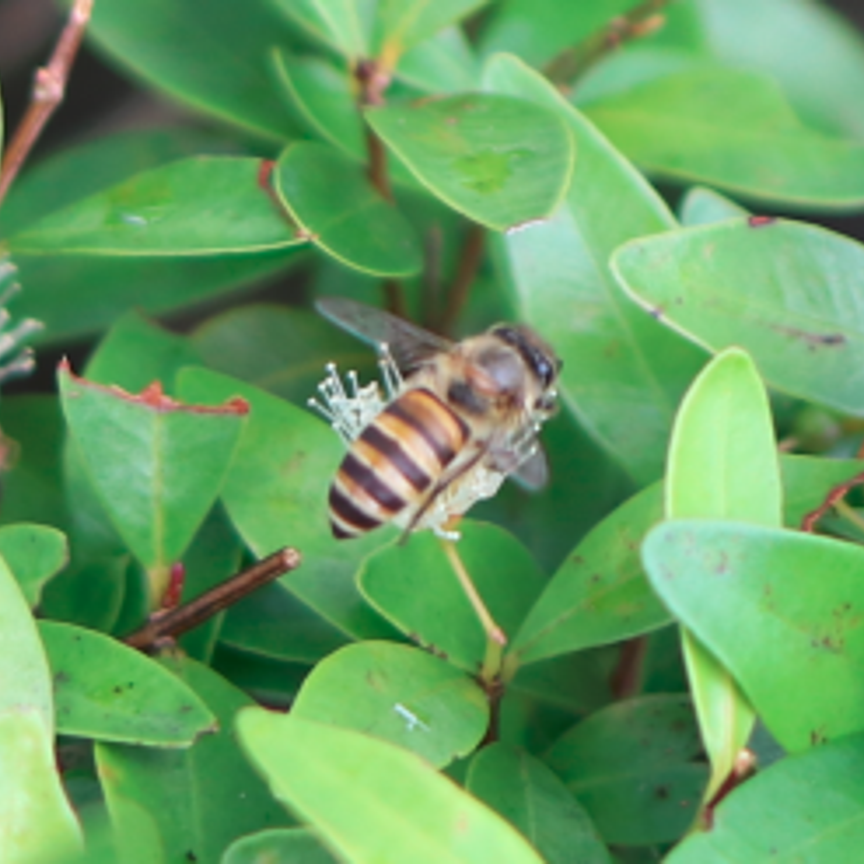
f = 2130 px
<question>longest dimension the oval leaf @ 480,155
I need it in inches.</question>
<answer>0.4</answer>
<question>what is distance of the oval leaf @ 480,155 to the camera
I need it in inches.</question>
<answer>4.4</answer>
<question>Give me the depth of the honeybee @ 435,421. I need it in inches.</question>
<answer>4.5</answer>
